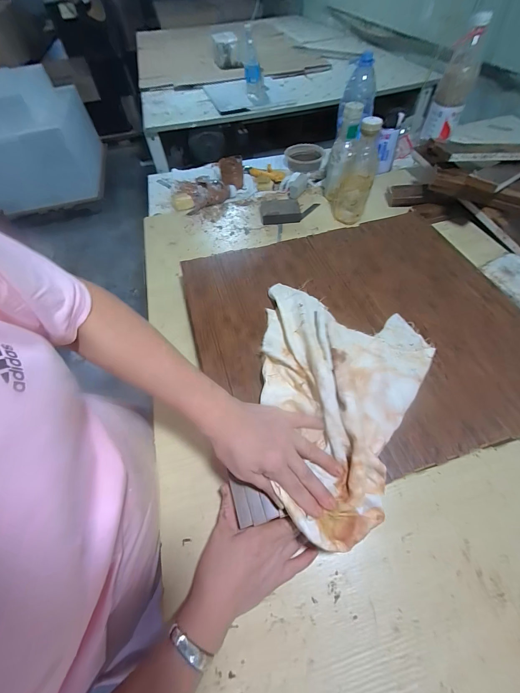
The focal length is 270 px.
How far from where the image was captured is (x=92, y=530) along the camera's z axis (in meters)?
0.22

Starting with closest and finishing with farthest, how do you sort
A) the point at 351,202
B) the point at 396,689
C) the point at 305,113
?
the point at 396,689 → the point at 351,202 → the point at 305,113

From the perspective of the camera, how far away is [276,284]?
497mm

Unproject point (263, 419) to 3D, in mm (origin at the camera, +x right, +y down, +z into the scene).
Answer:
(5, 86, 325)

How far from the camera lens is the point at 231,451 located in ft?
0.99

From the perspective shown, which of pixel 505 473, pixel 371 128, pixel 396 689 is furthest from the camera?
pixel 371 128

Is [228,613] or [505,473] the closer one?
[228,613]

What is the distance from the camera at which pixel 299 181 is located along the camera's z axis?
0.77 metres

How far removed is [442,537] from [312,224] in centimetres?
67.2

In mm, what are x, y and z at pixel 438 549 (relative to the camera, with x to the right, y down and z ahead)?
(224, 253, 343)

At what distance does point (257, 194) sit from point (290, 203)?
141 mm

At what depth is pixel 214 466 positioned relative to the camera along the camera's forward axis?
401mm

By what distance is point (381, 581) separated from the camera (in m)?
0.33

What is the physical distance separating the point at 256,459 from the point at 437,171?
77.3cm

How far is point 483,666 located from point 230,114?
64.94 inches

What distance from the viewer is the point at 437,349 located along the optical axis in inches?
16.59

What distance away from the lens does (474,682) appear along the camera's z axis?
285 millimetres

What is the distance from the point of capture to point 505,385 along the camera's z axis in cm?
38.5

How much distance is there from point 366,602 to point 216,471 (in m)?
0.23

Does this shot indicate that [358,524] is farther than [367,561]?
No

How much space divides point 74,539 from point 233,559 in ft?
0.56

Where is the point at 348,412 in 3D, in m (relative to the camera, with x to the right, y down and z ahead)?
(0.108, 0.080, 0.332)

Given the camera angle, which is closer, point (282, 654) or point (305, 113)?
point (282, 654)
